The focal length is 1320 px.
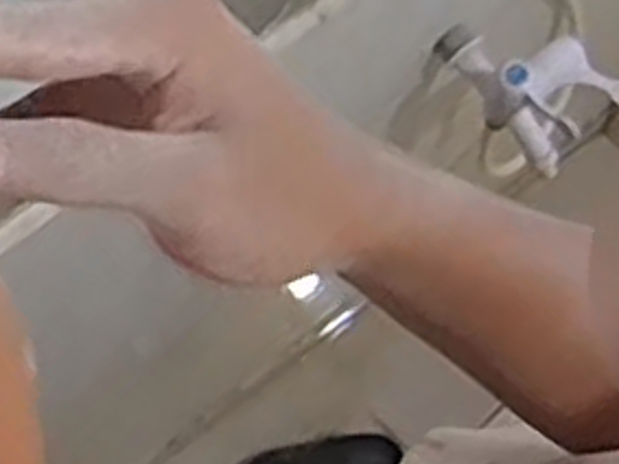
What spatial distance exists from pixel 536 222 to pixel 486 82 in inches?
27.41

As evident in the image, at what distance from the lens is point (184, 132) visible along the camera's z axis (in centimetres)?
34.8

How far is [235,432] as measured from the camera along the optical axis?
192.6 cm

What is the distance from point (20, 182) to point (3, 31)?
1.60 inches

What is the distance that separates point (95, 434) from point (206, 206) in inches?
61.82

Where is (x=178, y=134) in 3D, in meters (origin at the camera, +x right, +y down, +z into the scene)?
(-0.035, -0.026, 0.347)

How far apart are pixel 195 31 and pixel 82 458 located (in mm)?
1586

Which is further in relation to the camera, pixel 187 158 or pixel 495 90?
pixel 495 90

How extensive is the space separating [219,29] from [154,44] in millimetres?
23

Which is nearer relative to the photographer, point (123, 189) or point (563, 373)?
point (123, 189)

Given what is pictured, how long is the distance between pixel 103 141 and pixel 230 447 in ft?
5.32

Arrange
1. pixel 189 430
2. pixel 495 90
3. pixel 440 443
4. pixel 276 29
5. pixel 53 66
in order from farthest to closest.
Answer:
pixel 189 430, pixel 495 90, pixel 276 29, pixel 440 443, pixel 53 66

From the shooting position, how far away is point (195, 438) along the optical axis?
1912mm

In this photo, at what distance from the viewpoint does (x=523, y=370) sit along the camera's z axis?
17.23 inches

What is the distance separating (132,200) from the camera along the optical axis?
339mm

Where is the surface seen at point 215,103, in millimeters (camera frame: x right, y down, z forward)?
(-24, -33, 343)

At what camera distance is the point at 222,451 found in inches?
75.66

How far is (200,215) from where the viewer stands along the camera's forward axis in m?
0.34

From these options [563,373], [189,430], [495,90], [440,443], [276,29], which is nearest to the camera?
[563,373]

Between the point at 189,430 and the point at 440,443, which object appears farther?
the point at 189,430

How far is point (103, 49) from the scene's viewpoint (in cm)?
33.1

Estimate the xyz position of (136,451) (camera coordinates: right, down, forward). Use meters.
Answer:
(-0.248, 0.315, 1.881)

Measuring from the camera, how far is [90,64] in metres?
0.33
